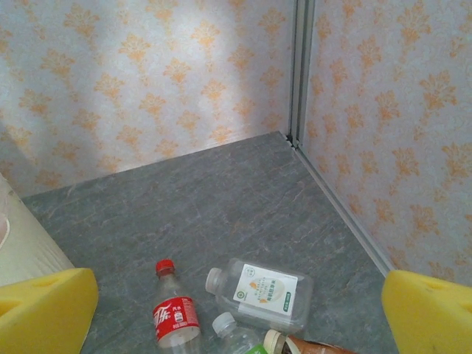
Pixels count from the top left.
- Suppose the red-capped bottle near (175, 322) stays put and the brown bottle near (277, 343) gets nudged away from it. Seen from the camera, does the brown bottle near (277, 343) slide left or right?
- right
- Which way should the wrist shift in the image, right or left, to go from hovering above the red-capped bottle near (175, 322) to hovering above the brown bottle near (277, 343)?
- right
